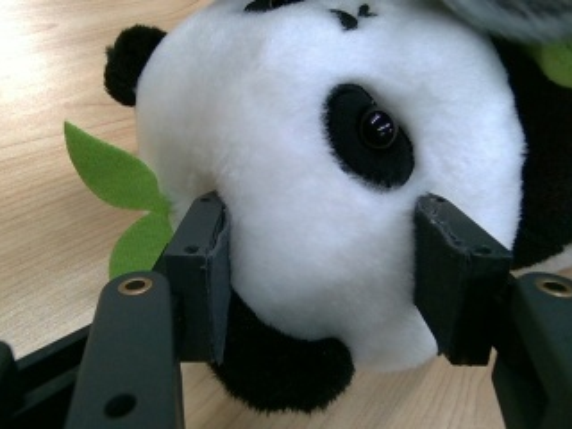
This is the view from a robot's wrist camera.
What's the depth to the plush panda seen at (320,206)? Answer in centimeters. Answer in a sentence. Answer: Along the camera's viewing axis, the plush panda seen at (320,206) is 10.4 cm out.
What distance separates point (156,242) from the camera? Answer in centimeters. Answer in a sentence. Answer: The camera is separated from point (156,242) by 12.9 cm.
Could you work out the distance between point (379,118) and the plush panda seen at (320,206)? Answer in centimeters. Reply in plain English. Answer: Straight-line distance, point (379,118) to the plush panda seen at (320,206): 2.9 cm.
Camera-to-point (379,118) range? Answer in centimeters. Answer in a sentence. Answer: Relative to the camera, point (379,118) sits at a depth of 10.6 cm.
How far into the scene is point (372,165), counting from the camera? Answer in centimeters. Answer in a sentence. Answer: From the viewpoint of this photo, point (372,165) is 10.7 cm away.
